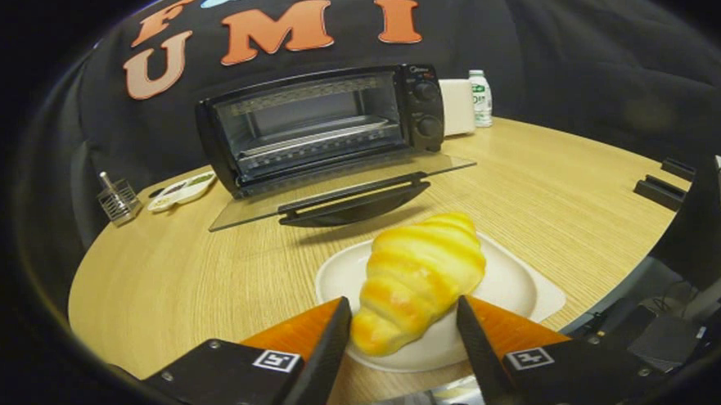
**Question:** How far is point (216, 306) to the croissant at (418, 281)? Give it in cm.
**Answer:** 18.0

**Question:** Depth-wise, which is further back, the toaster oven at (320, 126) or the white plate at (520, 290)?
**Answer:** toaster oven

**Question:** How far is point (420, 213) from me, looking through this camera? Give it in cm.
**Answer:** 27.2

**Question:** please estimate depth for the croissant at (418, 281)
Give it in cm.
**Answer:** 13.0

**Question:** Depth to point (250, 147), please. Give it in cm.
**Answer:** 42.9

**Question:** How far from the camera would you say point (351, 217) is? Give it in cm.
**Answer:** 25.5

